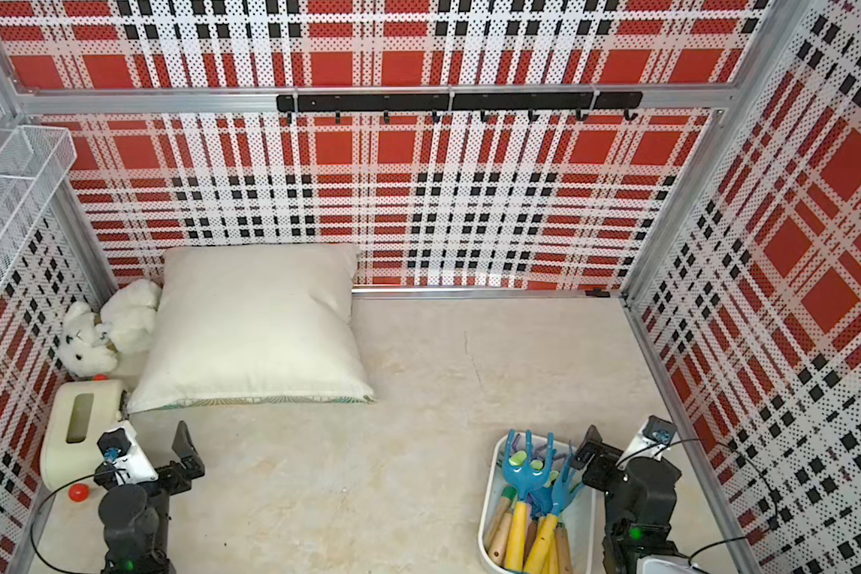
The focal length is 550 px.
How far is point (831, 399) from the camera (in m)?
0.766
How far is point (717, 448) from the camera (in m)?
1.002
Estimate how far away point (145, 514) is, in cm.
65.9
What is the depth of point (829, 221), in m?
0.765
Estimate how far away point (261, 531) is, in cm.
90.1
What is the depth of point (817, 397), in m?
0.786
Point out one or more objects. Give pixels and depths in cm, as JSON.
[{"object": "white plush toy", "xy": [93, 342], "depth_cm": 105.0}, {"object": "cream pillow", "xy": [231, 326], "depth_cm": 102.5}]
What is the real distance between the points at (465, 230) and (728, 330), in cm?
51.8
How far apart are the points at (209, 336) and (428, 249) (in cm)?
52.3
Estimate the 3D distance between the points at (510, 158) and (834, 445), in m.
0.673
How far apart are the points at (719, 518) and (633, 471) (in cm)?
37.3
